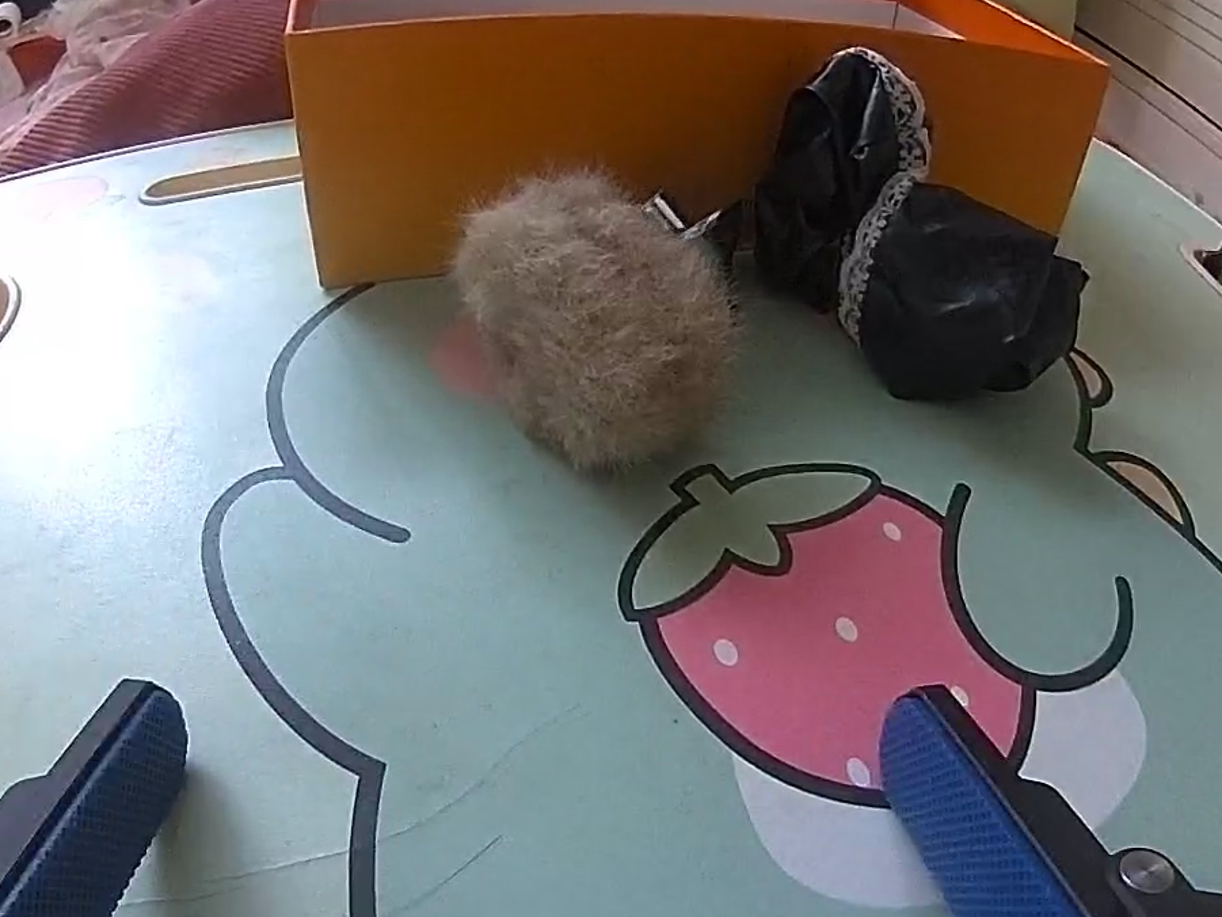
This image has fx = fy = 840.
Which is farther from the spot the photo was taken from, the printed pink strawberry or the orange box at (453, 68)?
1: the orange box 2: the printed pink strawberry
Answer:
1
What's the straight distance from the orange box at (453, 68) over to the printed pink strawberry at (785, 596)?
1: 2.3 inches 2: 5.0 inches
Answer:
2
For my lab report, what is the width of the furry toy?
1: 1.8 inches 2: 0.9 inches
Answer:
1
